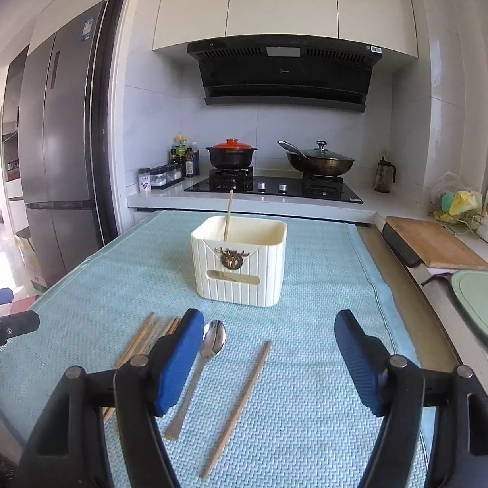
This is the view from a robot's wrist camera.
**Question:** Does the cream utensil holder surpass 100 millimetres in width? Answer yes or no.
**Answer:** Yes.

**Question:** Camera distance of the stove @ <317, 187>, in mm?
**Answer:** 1028 millimetres.

